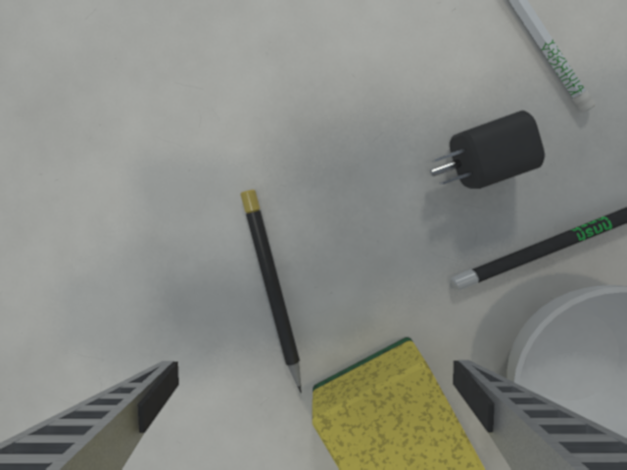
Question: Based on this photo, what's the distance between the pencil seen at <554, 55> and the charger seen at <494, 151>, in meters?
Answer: 0.074

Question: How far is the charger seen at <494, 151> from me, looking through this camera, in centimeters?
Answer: 19.6

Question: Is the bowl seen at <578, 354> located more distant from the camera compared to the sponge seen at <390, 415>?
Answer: Yes

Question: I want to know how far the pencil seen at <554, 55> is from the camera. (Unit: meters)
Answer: 0.216

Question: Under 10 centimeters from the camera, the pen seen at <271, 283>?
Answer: No

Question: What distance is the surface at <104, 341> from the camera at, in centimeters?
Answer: 24.5

